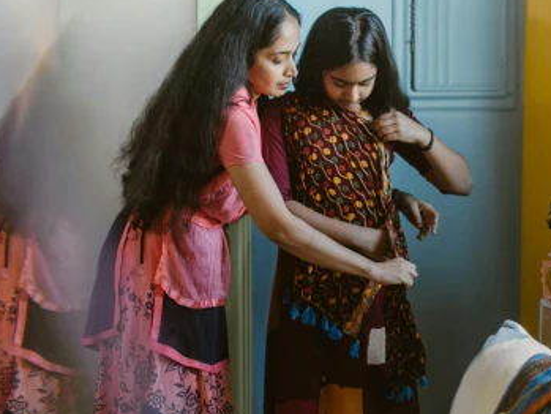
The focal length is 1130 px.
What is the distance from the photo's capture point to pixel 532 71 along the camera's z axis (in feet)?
8.50

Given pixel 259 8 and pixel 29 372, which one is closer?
pixel 29 372

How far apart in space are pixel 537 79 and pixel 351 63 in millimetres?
559

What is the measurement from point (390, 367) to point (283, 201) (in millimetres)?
419

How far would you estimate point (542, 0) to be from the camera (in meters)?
2.57

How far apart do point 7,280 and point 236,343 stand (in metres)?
1.66

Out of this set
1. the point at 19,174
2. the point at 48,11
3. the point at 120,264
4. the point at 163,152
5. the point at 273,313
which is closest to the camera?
the point at 48,11

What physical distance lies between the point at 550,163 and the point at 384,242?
1.78ft

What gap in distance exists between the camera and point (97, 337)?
1.17m

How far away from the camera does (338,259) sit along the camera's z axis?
7.16 ft

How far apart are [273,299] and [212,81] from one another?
0.59 m

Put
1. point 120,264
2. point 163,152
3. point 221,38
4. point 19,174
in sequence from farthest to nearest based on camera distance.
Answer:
point 221,38
point 163,152
point 120,264
point 19,174

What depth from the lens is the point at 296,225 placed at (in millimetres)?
2159

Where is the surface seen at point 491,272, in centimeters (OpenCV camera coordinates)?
(50, 15, 260)

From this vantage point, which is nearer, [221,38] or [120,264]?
[120,264]

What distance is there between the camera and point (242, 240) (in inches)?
85.3

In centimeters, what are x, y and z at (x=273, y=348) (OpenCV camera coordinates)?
(0, 28, 223)

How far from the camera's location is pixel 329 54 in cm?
225

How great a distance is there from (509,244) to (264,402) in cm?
74

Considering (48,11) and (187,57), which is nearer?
(48,11)

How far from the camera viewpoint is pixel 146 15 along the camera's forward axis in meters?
0.81

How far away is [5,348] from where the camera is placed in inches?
20.7

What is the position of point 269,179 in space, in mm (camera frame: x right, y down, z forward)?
(-12, -50, 2052)
